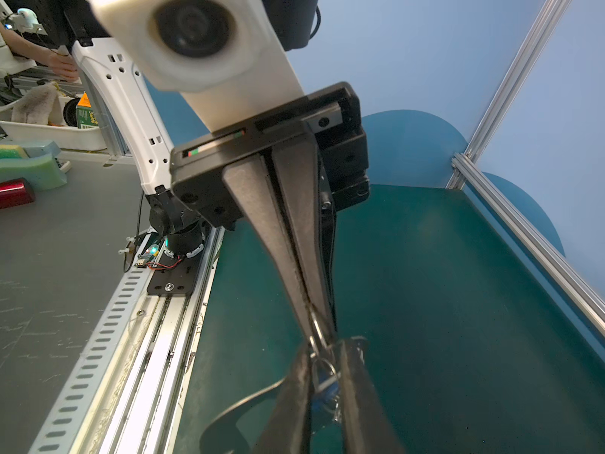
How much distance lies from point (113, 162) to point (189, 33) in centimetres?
78.0

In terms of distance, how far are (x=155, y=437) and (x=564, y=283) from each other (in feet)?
2.32

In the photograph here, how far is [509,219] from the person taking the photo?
23.23 inches

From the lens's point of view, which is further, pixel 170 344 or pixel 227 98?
pixel 170 344

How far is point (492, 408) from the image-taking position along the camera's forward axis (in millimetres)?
381

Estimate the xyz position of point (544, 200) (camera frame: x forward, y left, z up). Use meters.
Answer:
(0.551, -0.569, 0.058)

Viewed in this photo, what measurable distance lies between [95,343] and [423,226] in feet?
2.23

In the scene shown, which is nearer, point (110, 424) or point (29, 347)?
point (110, 424)

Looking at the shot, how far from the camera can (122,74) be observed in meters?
0.33

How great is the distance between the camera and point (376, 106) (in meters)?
0.67

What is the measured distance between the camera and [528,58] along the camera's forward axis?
1.855 ft

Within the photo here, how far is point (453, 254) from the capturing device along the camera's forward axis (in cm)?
59.1

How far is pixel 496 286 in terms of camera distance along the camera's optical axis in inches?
21.17

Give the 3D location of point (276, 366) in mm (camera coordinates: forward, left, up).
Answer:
(397, 36, -192)

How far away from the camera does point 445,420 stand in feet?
1.20

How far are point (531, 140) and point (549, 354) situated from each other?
453 mm

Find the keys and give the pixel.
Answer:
[327, 383]

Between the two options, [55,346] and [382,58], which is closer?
[55,346]
